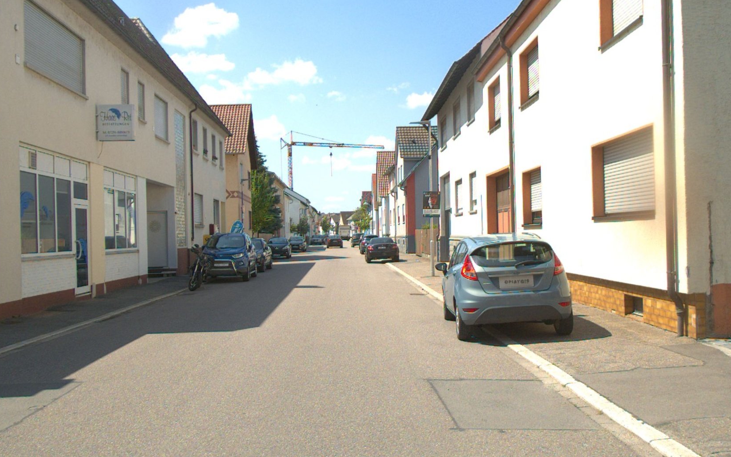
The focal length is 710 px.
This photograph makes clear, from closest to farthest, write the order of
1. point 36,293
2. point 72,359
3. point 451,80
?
point 72,359, point 36,293, point 451,80

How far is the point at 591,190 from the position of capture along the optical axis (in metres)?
13.1

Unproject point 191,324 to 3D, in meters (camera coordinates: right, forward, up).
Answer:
(-3.11, 12.72, -1.63)

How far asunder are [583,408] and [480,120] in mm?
18704

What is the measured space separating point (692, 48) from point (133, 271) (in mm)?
17273

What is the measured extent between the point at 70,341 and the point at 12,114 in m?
5.24

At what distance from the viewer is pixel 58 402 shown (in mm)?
6683

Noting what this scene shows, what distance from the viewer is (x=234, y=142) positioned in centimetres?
4537

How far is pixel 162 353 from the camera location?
30.8 feet

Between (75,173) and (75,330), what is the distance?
598 cm

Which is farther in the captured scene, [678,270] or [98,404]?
[678,270]

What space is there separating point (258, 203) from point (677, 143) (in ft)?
171

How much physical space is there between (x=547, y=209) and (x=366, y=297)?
4761 mm

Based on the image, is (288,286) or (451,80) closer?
(288,286)

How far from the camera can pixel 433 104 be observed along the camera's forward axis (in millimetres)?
30732

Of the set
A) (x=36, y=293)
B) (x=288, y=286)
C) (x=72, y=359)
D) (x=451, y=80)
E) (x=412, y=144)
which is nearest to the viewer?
(x=72, y=359)

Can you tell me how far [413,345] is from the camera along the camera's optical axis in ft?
32.5

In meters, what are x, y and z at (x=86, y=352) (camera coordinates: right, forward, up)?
(-3.85, 9.78, -1.63)

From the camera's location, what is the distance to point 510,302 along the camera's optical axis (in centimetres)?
996

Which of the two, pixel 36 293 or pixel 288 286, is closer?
pixel 36 293

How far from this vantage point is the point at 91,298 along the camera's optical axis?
713 inches

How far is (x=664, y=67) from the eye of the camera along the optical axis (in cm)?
992

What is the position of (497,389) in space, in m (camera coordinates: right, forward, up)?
(1.32, 7.14, -1.53)
